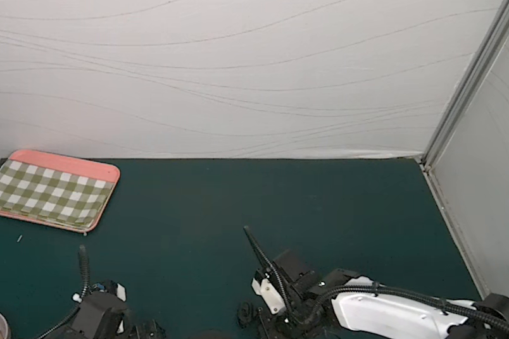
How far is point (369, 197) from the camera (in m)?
1.195
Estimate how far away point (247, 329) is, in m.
0.932
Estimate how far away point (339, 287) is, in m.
0.663
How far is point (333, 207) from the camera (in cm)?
114.4
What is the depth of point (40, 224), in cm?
109.7
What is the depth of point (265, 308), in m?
0.838
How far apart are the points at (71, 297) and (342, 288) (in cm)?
38.5
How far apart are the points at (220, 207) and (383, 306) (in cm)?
60.0
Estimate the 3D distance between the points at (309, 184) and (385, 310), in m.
0.656
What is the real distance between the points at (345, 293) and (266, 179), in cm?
59.7
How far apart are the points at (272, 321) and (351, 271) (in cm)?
19.9
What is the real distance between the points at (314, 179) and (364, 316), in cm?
64.4
